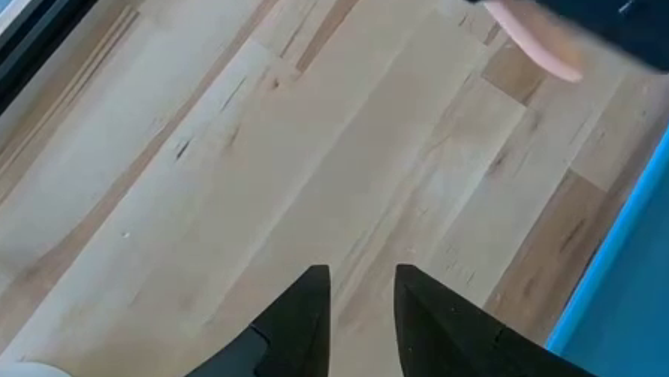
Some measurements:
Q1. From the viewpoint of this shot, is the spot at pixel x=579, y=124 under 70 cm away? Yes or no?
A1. Yes

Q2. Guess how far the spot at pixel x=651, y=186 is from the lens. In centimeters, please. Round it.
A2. 30 cm

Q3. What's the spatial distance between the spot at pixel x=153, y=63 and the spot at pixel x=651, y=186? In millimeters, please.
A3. 324 mm

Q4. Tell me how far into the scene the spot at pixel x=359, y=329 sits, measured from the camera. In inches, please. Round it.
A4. 12 in

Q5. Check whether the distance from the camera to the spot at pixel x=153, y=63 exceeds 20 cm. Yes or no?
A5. Yes

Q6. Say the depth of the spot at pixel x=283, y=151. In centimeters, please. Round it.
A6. 31 cm

